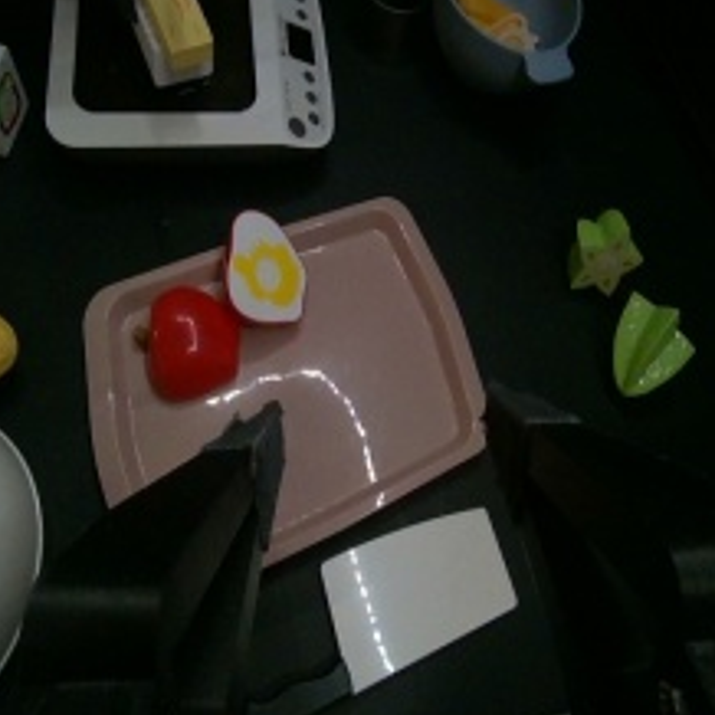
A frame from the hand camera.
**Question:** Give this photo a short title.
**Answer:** Toy Kitchen Seen From a Gripper

**Question:** Tell me the depth offset from pixel (316, 500) to pixel (549, 139).
**Answer:** About 5.6 inches

**Question:** Find the depth of pixel (63, 83).
**Answer:** About 12.4 inches

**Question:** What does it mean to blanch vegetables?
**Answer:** Boil briefly, then cool in ice water

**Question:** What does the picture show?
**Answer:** Between dark gripper jaws, a pink tray holds two pieces of a red toy fruit, with a toy cleaver, green star-shaped pieces and other play kitchen items around it on a black surface.

**Question:** What's the depth of pixel (414, 690) in this frame?
**Answer:** About 10.7 inches

**Question:** Is the pink tray seen at (385, 349) at less than 20 inches from the camera? (Y/N)
**Answer:** Y

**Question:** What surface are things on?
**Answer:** A plain black surface

